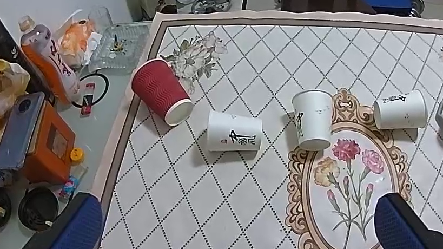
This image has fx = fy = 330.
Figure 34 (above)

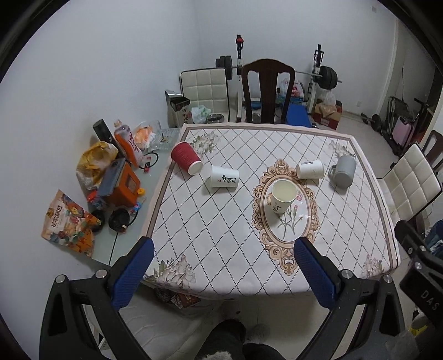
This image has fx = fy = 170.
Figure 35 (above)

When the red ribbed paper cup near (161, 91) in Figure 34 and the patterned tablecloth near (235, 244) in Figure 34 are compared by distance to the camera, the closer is the patterned tablecloth.
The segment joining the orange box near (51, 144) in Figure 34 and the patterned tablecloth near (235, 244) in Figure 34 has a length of 367 millimetres.
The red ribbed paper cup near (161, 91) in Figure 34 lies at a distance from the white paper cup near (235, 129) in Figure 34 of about 158 millimetres.
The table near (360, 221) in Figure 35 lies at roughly 436 millimetres from the camera.
